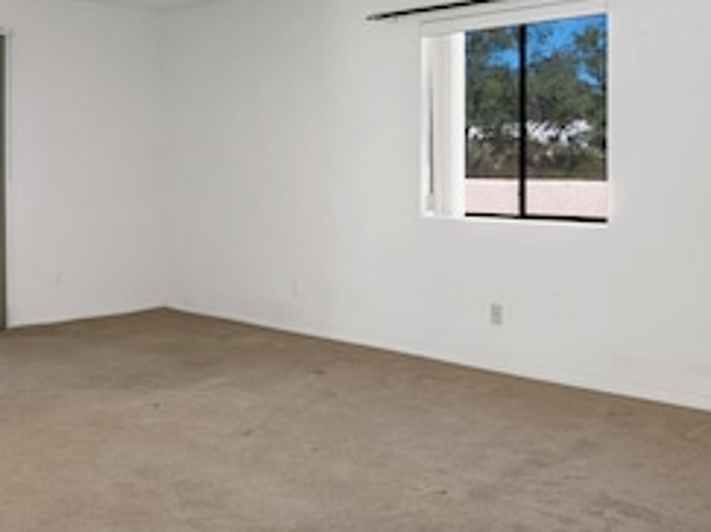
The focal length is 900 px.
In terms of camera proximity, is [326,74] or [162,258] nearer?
[326,74]

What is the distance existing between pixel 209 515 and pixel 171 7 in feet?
16.9

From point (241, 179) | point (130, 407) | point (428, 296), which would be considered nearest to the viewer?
point (130, 407)

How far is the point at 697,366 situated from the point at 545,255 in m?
1.01

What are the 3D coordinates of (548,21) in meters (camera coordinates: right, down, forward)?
(1.17, -1.51, 5.49)

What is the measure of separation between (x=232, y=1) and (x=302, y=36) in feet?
2.80

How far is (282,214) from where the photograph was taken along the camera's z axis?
272 inches

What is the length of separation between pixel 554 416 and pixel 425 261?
1590 millimetres

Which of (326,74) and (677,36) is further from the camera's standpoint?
(326,74)

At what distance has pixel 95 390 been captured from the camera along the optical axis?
5.12 metres

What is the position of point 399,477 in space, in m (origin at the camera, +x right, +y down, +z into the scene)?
(0.16, 0.85, 3.82)

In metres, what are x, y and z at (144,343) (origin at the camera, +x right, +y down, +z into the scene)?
(-1.52, 0.53, 6.41)

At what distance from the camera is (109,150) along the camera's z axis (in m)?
7.40

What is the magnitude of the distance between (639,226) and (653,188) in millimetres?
223

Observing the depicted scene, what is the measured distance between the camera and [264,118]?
273 inches

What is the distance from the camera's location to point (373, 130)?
20.5ft

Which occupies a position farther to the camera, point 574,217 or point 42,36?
point 42,36

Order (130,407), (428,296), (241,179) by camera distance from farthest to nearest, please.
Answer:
(241,179) > (428,296) > (130,407)

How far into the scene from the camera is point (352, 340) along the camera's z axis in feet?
21.4

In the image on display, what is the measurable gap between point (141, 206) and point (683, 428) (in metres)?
4.80

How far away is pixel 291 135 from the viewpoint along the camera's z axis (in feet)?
22.2

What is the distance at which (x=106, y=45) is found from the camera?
23.9 feet

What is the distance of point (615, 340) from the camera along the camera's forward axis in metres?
5.22
